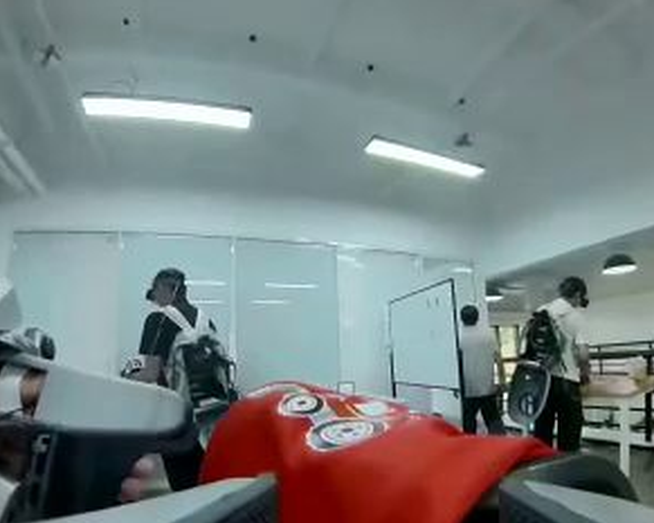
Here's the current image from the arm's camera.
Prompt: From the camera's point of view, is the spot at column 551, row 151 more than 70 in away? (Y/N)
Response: Y

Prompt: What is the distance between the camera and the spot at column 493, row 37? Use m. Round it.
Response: Around 2.64 m

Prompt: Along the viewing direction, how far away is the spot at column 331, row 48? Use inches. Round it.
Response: Around 115 in

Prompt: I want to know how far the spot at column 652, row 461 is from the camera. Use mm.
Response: Around 1844 mm

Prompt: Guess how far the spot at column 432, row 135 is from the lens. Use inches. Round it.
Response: Around 150 in

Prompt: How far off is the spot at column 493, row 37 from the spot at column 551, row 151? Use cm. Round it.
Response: Around 181 cm

